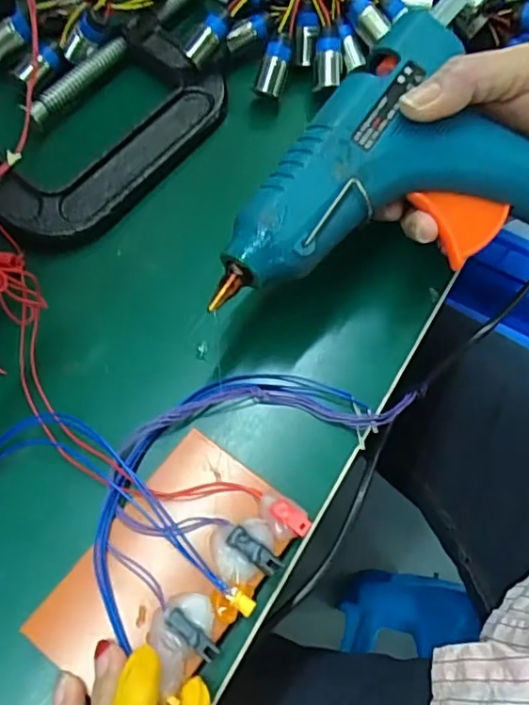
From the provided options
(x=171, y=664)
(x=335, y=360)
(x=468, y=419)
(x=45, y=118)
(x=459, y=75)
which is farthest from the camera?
(x=468, y=419)

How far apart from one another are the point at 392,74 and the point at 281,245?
0.333 ft

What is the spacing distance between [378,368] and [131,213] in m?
0.171

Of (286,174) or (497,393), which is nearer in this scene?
(286,174)

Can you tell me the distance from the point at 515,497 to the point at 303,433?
251 millimetres

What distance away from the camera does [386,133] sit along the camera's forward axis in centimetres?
28.8

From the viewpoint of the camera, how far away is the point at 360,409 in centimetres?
30.6

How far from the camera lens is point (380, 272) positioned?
0.345 metres

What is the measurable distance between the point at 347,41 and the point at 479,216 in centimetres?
16.1

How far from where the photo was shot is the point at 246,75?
15.97 inches

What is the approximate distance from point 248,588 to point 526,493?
11.88 inches

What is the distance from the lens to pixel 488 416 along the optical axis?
1.654 feet

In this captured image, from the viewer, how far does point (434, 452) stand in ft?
1.669

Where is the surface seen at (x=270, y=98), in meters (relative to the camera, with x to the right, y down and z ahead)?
(0.004, -0.159, 0.386)

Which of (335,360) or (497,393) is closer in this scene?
(335,360)

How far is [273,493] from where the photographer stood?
27.7 cm

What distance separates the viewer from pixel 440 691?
37.8 centimetres

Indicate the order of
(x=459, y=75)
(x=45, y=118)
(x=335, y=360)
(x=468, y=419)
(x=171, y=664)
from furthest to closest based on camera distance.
(x=468, y=419) > (x=45, y=118) > (x=335, y=360) > (x=459, y=75) > (x=171, y=664)

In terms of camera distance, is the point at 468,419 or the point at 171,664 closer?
the point at 171,664

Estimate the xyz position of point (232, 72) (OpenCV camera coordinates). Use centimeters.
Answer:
(-2.2, -18.4, 40.5)

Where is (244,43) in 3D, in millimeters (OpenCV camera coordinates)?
(-13, -199, 400)

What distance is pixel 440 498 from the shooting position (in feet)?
1.705

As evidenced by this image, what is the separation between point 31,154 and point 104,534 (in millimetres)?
231
